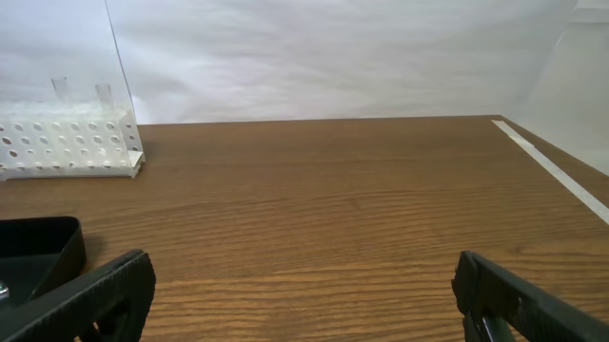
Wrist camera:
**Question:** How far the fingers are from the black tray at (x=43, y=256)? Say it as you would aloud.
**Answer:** thirty-five centimetres

